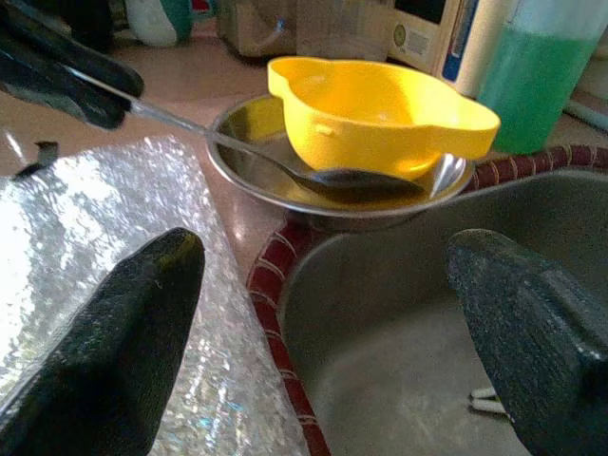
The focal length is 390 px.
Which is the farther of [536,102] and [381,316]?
[381,316]

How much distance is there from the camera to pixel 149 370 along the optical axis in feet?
0.21

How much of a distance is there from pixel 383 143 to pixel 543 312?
0.17 meters

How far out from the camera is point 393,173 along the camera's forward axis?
24.6 cm

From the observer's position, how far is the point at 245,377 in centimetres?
13.1

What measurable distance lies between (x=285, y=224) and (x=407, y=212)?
2.75 inches

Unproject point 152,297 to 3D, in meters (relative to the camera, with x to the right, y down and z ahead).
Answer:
(-0.027, 0.013, 0.068)

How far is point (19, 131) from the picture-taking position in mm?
298

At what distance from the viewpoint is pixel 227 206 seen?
9.19 inches

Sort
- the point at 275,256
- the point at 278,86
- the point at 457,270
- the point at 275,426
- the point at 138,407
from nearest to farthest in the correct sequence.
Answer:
the point at 138,407
the point at 457,270
the point at 275,426
the point at 275,256
the point at 278,86

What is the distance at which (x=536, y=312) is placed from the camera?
66mm

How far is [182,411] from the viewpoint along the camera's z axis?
121mm

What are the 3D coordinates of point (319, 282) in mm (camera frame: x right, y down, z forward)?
(9, 37, 241)

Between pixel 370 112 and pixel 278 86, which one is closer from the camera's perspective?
pixel 278 86

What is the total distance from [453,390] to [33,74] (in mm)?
346

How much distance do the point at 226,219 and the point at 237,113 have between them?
8.4cm

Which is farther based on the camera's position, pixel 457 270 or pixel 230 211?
pixel 230 211

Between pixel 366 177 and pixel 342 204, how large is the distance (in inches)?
0.92

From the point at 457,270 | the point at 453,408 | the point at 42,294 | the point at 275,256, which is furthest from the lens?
the point at 453,408

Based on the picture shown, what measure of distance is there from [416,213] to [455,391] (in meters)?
0.18

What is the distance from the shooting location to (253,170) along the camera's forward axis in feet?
0.83

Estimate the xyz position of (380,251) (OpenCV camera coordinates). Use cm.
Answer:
(5.3, 1.9, 26.5)

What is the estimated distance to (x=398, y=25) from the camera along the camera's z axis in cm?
37.2
